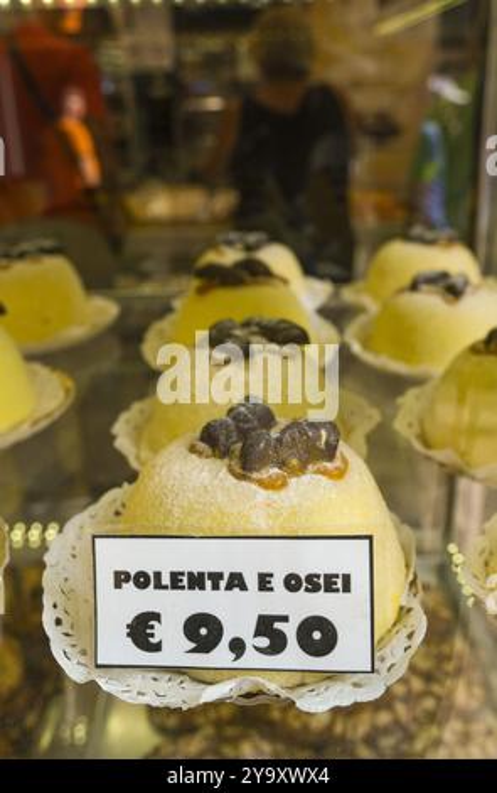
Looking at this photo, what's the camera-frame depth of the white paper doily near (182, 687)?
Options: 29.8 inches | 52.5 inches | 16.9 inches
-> 16.9 inches
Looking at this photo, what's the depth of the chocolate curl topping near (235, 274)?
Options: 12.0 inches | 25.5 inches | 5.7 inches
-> 25.5 inches
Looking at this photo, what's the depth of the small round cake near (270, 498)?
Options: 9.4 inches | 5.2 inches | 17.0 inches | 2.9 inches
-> 17.0 inches
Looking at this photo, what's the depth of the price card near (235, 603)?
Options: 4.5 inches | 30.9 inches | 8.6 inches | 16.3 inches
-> 16.3 inches
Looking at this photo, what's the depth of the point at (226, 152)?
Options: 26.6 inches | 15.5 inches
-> 26.6 inches
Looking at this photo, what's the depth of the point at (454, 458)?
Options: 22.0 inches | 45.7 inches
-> 22.0 inches
